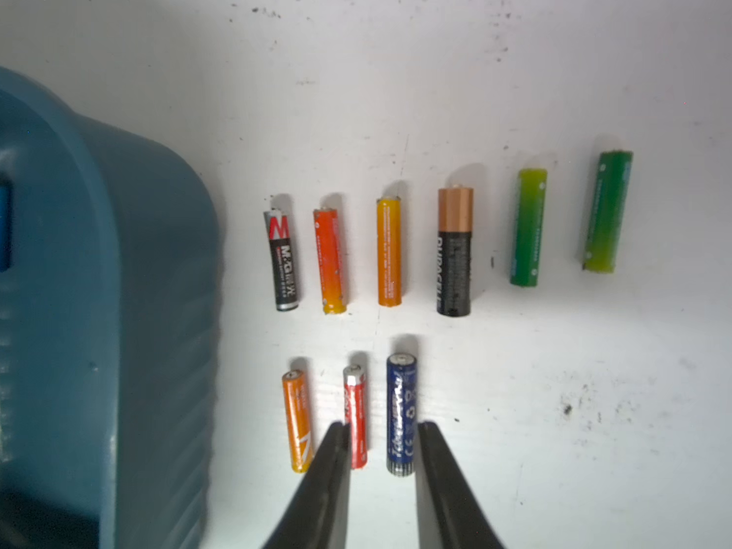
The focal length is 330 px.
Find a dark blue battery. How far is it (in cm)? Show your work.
Position in the image: (401, 363)
Endpoints: (401, 352), (401, 476)
Size in the image = 476 - 352 = 124 px
Real size: about 5.2 cm
Depth = focal length * real size / size in the image = 330 * 5.2 / 124 = 13.8 cm
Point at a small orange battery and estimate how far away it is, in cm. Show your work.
Position in the image: (326, 215)
Endpoints: (324, 208), (335, 313)
Size in the image = sqrt((335 - 324)^2 + (313 - 208)^2) = 106 px
Real size: about 4.2 cm
Depth = focal length * real size / size in the image = 330 * 4.2 / 106 = 13.1 cm
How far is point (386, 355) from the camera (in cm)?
15.1
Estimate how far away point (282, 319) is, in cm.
15.6
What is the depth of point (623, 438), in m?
0.139
